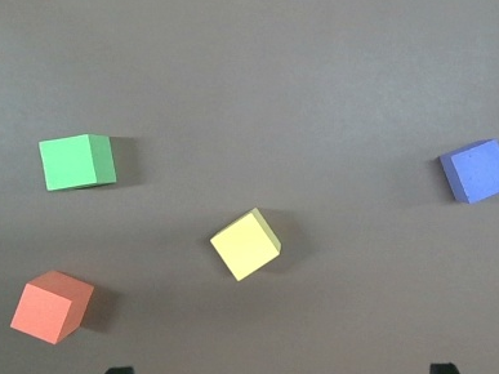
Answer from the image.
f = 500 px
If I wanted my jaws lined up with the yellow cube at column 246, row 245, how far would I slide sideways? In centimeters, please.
6.9 centimeters left
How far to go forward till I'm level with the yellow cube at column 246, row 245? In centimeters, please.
42.4 centimeters
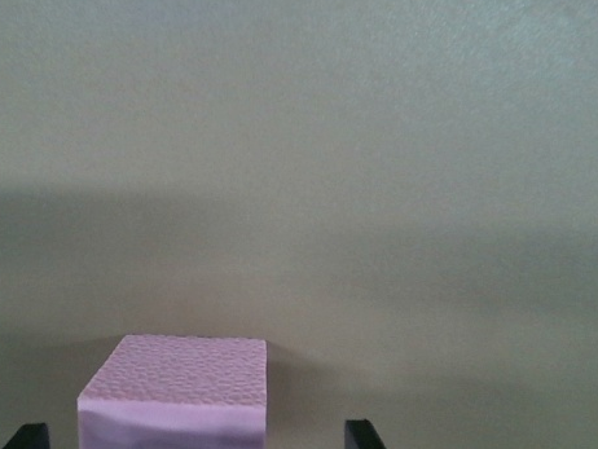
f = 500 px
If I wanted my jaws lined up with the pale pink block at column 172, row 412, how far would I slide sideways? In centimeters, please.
0.7 centimeters left
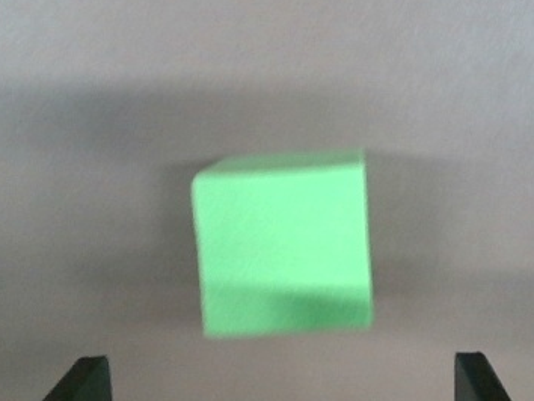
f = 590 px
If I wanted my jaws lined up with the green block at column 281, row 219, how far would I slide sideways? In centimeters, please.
0.3 centimeters left
